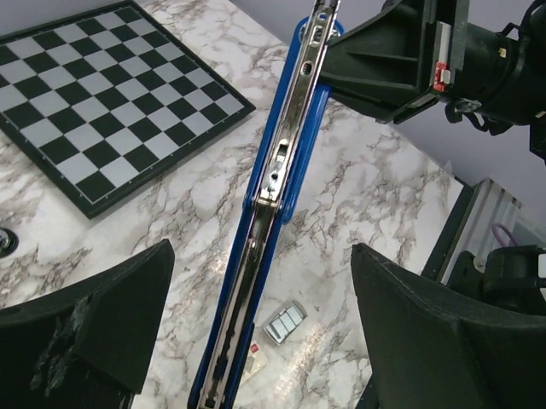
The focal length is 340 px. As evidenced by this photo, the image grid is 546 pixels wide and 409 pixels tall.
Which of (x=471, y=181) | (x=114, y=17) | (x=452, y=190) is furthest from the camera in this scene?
(x=471, y=181)

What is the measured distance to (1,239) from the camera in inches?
14.71

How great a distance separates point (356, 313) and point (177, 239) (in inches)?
10.62

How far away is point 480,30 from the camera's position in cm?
23.3

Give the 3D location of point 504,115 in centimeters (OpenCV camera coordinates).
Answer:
(18.2, -7.4, 26.3)

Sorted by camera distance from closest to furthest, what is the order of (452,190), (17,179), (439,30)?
(439,30) → (17,179) → (452,190)

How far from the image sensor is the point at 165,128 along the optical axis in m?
0.494

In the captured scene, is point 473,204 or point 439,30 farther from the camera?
point 473,204

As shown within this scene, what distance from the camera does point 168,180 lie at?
1.577ft

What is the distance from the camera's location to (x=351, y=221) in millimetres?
544

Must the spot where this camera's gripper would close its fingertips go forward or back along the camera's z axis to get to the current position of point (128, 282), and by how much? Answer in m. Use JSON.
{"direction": "back", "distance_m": 0.044}

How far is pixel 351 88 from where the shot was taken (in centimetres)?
22.1

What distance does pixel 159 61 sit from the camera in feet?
1.813

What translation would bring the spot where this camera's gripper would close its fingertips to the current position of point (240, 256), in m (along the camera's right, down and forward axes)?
(-0.014, 0.009, 0.044)

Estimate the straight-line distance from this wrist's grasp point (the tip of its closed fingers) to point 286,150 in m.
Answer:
0.064

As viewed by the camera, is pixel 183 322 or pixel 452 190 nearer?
pixel 183 322

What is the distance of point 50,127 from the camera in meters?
0.441

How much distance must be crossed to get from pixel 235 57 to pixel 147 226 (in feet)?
1.271

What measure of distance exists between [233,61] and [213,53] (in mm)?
40

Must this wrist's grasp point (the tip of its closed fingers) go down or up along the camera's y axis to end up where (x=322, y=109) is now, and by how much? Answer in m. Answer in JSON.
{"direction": "up", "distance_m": 0.083}

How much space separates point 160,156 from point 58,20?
0.983 ft

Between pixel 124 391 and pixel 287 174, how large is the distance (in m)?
0.124

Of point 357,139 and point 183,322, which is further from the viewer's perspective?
point 357,139

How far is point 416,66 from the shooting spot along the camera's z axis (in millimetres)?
218

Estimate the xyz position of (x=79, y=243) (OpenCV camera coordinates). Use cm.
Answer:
(-23.9, 4.2, 40.5)

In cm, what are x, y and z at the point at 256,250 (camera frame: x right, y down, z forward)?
(-1.0, 2.3, 18.4)

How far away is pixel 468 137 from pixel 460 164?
0.222 ft
